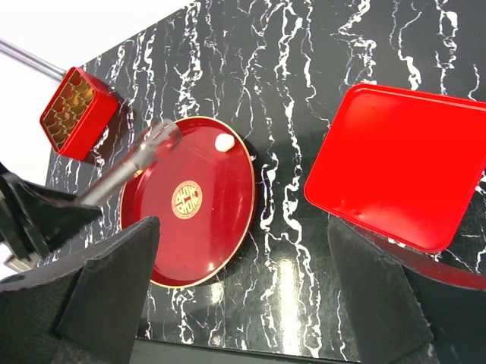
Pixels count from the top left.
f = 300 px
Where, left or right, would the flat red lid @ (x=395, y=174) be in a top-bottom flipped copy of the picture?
right
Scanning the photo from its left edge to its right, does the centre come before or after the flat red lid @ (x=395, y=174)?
before
